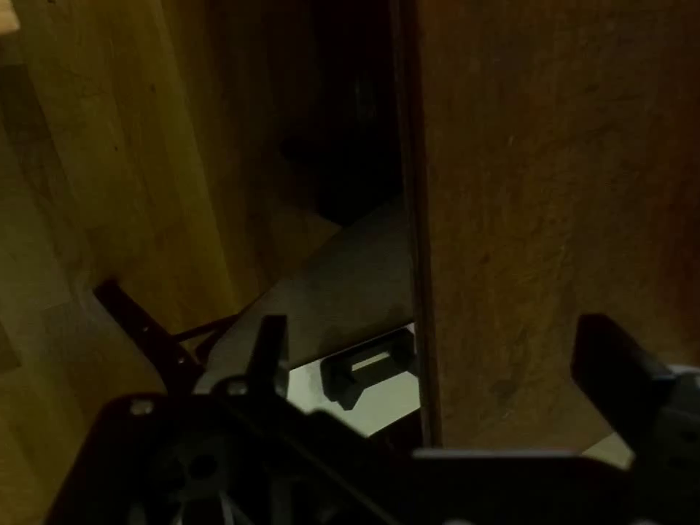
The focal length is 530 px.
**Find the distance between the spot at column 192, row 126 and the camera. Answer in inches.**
38.9

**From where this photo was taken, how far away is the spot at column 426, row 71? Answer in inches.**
10.2

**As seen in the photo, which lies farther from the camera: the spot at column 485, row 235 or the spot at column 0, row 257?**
spot at column 0, row 257

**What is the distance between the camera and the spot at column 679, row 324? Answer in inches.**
18.5

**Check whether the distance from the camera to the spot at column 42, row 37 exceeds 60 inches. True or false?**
false

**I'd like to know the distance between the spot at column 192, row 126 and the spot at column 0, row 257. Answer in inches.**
15.7

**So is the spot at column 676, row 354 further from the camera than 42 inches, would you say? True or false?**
false

